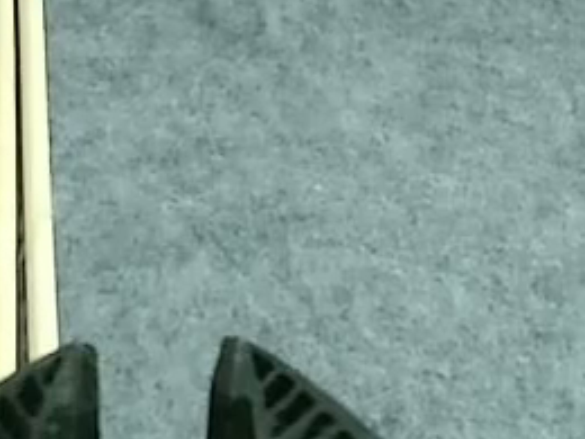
### I'd like the distance from the camera to the worktop @ <511, 102>.
It's about 27.4 cm away.

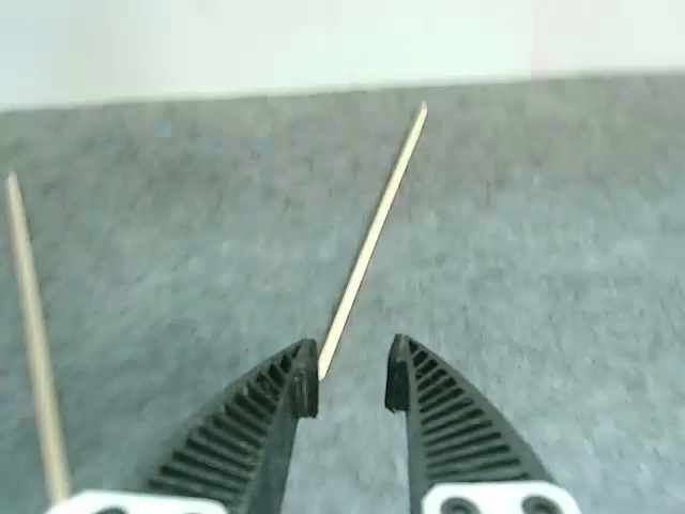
### I'd like the distance from the camera to point <370, 41>.
It's about 32.5 cm away.

